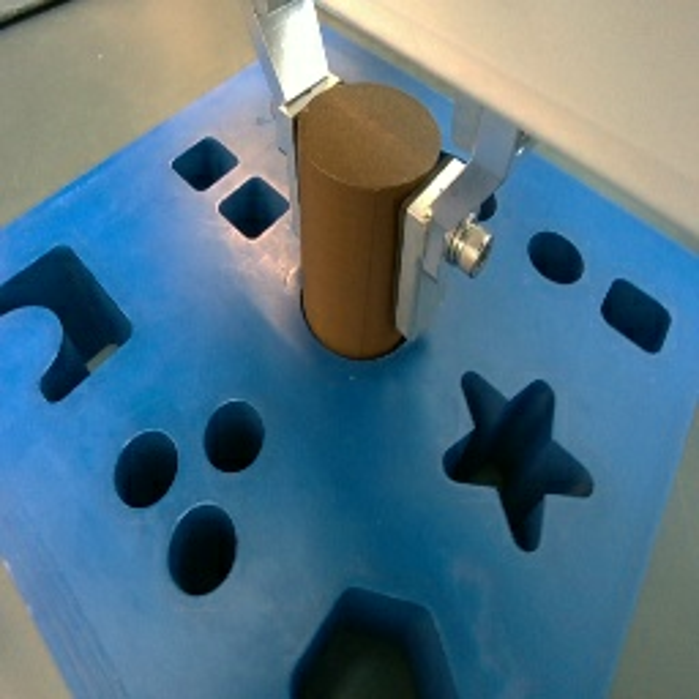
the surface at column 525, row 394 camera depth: 5.7in
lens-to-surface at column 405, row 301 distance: 4.9in
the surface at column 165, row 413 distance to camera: 5.3in
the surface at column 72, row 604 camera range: 4.3in
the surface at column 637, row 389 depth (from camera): 5.7in
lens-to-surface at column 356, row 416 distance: 5.3in
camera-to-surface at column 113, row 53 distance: 12.9in
